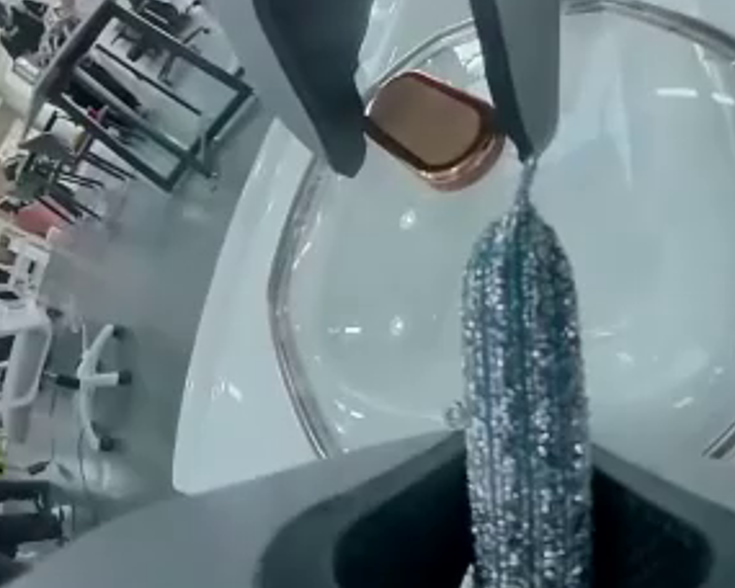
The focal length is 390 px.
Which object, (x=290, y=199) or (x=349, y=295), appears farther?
(x=290, y=199)

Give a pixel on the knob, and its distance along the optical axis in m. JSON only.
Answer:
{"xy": [431, 127], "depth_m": 0.131}

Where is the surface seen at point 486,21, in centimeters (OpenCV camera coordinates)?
(3.0, -8.0, 9.2)

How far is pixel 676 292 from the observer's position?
0.122m

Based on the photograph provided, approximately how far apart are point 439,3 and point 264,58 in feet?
0.912

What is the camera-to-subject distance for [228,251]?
13.21 inches

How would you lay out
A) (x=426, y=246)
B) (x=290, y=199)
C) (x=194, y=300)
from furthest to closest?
(x=194, y=300), (x=290, y=199), (x=426, y=246)

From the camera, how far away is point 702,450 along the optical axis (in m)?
0.101

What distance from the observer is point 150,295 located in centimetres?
174.1

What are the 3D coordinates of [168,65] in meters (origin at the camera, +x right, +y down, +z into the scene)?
(-1.705, -1.709, 2.842)

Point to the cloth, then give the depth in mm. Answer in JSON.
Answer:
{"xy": [527, 426], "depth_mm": 65}

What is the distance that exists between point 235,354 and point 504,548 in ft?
0.816

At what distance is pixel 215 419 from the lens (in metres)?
0.280

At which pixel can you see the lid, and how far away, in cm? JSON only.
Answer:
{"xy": [710, 220], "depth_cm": 11.7}

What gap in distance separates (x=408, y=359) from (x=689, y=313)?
133 millimetres

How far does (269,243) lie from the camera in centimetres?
30.6

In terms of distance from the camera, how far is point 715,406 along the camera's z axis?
0.335ft

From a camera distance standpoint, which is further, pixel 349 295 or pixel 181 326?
pixel 181 326

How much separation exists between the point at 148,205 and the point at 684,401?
2538 millimetres

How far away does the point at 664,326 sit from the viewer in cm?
12.3
